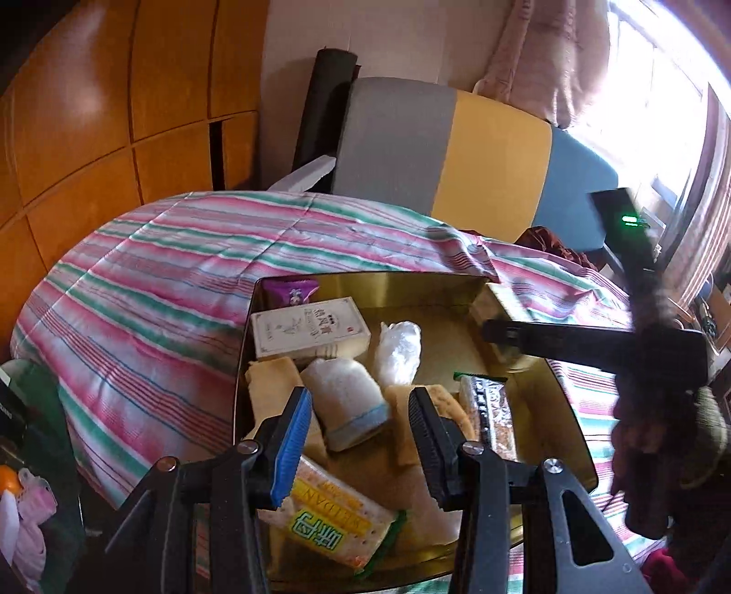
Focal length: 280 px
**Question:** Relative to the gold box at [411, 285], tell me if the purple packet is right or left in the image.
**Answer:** left

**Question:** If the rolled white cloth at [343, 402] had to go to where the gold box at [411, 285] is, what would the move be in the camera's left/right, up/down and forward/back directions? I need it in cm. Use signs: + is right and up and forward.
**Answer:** [7.4, 10.3, 12.6]

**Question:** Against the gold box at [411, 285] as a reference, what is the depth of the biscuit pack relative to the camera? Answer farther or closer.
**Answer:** closer

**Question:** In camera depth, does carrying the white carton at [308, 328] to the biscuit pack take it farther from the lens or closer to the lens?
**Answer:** closer

